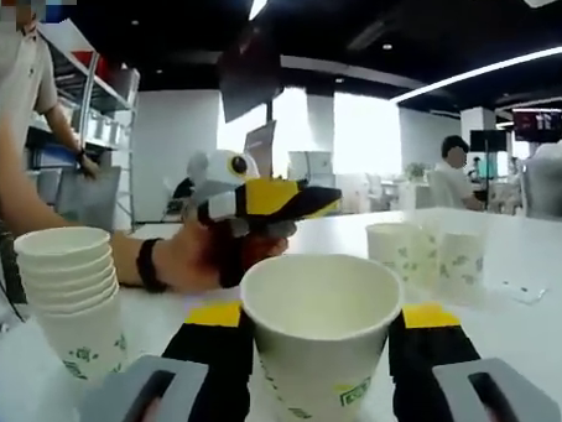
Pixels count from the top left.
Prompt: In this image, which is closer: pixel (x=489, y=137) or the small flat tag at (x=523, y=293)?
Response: small flat tag at (x=523, y=293)

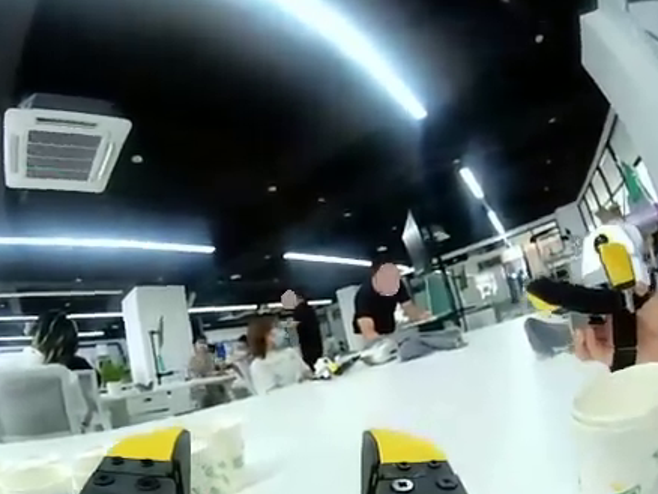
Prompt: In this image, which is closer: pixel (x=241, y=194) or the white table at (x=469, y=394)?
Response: white table at (x=469, y=394)

